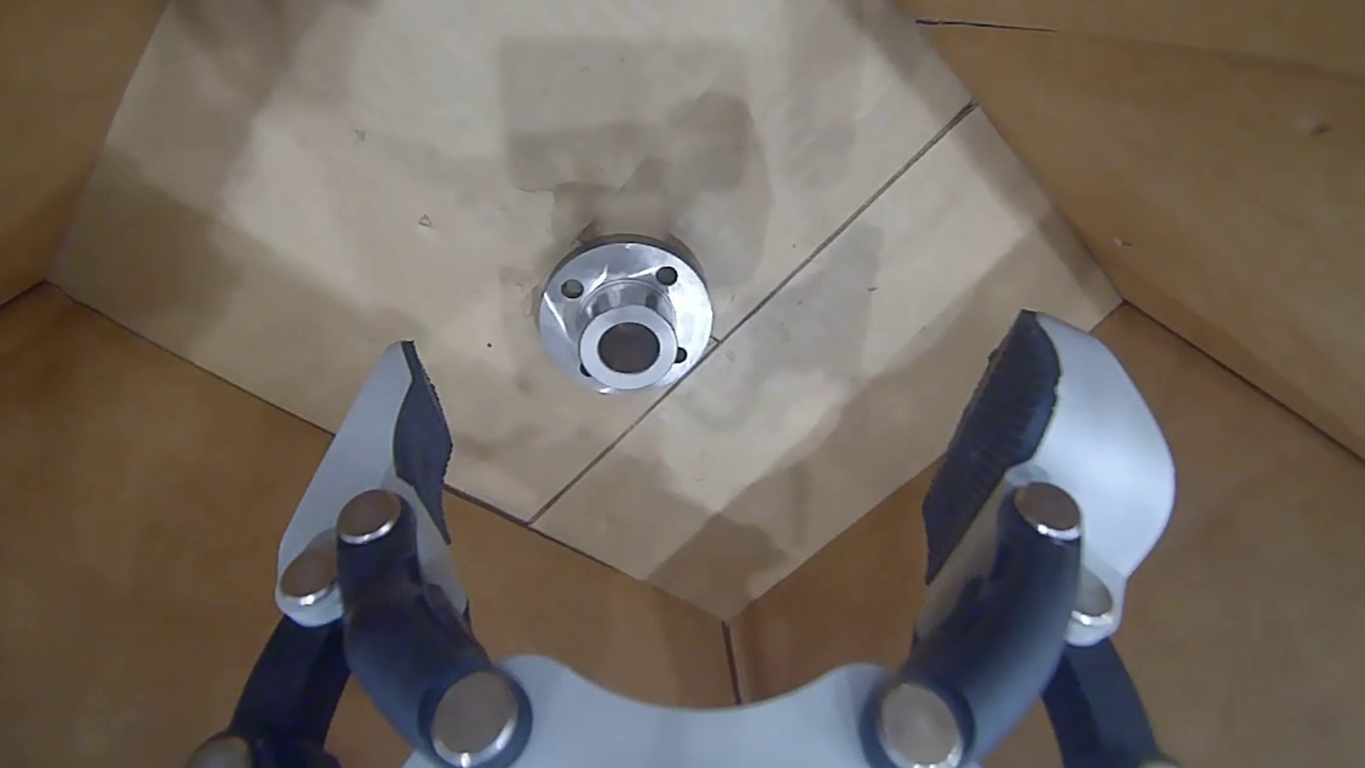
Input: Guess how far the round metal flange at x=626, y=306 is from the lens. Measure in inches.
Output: 7 in.
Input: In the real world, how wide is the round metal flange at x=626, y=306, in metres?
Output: 0.05 m.
